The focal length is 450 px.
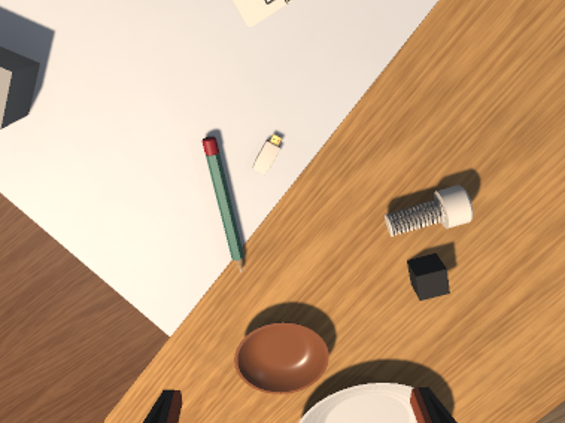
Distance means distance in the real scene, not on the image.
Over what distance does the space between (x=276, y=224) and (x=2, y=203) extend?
3.094ft

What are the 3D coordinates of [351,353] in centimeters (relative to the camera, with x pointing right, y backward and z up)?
(6.8, -43.9, -14.1)

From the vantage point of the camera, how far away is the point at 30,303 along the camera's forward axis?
117.9 cm

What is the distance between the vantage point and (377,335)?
43.1 cm

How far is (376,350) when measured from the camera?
1.441ft

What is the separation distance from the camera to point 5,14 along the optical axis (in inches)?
11.74

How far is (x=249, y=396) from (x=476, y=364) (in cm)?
23.4

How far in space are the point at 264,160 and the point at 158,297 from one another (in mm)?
162

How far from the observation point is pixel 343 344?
434mm

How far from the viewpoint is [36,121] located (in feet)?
1.079

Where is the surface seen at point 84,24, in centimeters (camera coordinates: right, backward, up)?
(-13.3, -30.3, 12.5)

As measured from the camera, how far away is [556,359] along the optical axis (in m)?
0.456

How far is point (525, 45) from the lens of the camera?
12.62 inches
